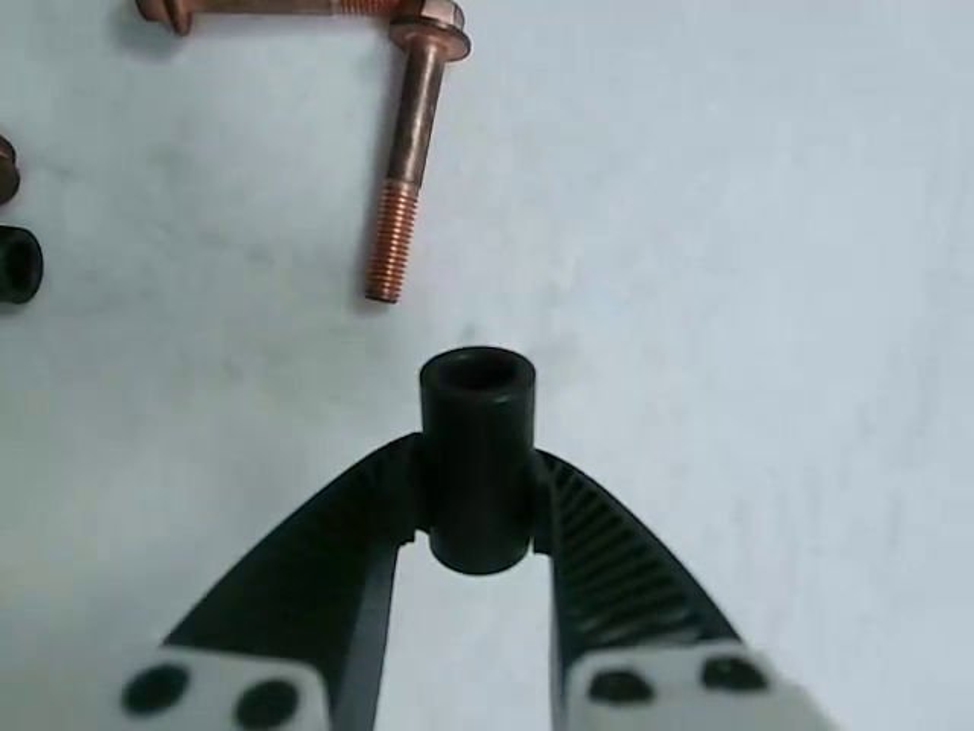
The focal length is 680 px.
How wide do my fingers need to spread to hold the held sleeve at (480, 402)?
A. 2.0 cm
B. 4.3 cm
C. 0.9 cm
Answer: A
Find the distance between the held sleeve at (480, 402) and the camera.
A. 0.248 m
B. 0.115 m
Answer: B
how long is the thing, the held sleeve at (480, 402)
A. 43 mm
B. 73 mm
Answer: A
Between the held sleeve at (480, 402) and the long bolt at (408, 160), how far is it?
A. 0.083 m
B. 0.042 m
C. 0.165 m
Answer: A
